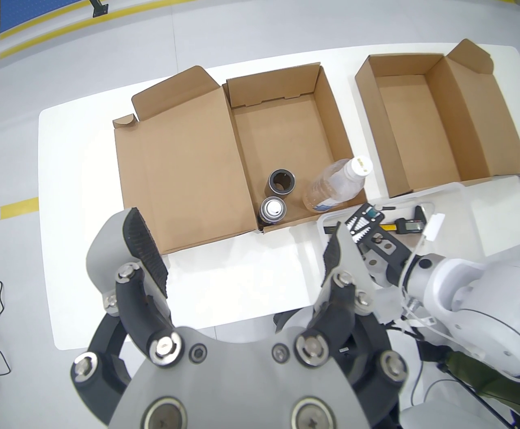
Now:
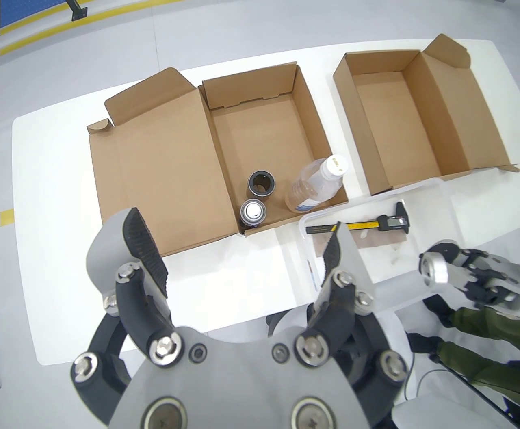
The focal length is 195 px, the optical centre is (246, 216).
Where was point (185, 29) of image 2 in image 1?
[204, 27]
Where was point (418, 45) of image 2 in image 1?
[442, 49]
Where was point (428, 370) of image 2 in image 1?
[436, 380]
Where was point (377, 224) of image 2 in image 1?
[394, 227]
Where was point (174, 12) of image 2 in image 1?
[193, 10]
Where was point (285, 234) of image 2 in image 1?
[302, 233]
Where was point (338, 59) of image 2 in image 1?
[360, 61]
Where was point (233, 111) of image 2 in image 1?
[254, 109]
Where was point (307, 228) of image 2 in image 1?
[324, 228]
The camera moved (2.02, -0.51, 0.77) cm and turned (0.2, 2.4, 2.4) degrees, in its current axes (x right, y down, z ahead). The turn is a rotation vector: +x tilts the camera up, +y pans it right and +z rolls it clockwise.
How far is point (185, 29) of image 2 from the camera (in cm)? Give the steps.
Match in image 1: (204, 27)
Lens distortion: too large to triangulate
Depth by eye ≈ 139.4 cm
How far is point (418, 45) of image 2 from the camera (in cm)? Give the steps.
Match in image 1: (442, 49)
Lens distortion: too large to triangulate
Depth by eye ≈ 50.6 cm
